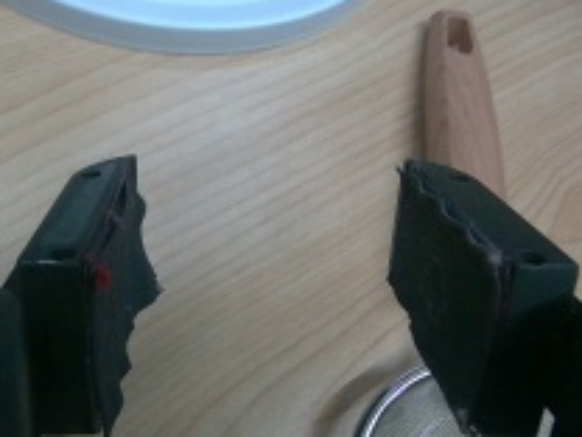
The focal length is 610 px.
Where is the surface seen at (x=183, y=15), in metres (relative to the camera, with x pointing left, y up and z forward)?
(0.036, 0.068, 0.198)

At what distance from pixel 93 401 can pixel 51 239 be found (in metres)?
0.022

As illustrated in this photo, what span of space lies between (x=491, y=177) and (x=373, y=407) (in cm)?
7.8

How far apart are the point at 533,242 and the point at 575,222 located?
160 millimetres

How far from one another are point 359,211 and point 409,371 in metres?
0.051

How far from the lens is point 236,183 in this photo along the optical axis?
0.622 feet

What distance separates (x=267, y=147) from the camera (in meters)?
0.199

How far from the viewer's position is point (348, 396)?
0.172 metres

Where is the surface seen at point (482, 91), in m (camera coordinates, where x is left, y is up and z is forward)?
(-0.064, 0.044, 0.214)

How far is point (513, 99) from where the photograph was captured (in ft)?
0.802

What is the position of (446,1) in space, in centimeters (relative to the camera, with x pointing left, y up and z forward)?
(-6.4, 9.1, 26.0)

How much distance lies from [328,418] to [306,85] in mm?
112

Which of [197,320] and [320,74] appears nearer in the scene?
[197,320]

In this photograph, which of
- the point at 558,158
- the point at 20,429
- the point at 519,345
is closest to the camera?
the point at 20,429

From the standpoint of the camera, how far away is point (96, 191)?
0.089 meters

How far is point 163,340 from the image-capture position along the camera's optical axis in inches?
6.36

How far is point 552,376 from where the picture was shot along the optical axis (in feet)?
0.265

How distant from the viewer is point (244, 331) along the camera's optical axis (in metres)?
0.170

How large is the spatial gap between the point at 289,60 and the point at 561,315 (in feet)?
0.524

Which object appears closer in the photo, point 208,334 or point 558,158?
point 208,334

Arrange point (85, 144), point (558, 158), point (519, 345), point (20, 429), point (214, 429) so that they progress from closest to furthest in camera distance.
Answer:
point (20, 429), point (519, 345), point (214, 429), point (85, 144), point (558, 158)

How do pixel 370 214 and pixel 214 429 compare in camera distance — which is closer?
pixel 214 429

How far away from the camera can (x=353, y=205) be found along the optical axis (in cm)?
20.0
